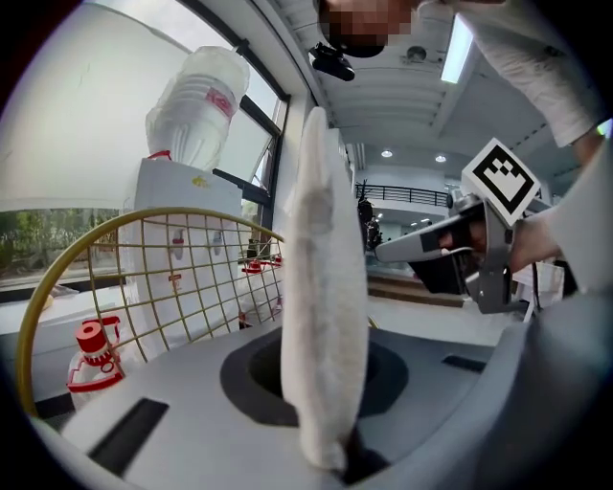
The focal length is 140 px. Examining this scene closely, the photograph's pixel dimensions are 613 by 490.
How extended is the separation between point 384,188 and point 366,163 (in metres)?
1.509

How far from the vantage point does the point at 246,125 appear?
1124 millimetres

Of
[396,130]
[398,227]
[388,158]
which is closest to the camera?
[396,130]

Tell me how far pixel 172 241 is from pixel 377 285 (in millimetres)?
2336

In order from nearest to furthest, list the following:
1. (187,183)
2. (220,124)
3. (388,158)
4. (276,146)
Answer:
(187,183), (220,124), (276,146), (388,158)

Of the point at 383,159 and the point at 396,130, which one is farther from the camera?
the point at 383,159

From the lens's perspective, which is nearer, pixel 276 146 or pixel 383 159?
pixel 276 146

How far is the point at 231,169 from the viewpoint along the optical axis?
1212 millimetres

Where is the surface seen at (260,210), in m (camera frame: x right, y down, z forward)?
(-0.520, -0.420, 1.601)

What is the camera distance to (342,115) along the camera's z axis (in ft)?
6.474

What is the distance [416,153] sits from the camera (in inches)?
197.46

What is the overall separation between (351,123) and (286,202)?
7.173 feet

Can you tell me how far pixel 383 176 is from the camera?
19.442ft

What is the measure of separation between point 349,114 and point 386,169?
5159mm

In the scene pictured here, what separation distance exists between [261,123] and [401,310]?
107.87 inches

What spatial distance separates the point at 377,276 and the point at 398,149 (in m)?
6.667

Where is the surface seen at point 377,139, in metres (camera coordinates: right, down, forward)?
(1.358, -2.015, 2.186)

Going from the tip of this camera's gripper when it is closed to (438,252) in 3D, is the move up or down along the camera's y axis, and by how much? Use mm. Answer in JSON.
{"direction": "up", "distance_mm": 47}

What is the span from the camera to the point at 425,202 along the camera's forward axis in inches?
213.44

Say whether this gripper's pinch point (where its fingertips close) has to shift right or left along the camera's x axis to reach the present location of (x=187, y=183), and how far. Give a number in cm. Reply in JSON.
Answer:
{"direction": "left", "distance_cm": 27.5}

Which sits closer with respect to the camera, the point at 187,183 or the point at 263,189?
the point at 187,183

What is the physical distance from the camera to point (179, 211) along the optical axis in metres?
0.204

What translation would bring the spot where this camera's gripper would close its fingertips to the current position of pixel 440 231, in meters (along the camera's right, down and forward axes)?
(0.135, -0.070, 0.011)

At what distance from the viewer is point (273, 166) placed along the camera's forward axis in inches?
58.20

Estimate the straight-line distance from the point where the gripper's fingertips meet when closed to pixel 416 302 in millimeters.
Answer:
2219

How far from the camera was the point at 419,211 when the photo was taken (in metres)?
5.582

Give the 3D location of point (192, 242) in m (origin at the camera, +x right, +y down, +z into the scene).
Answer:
(-0.268, -0.009, 0.296)
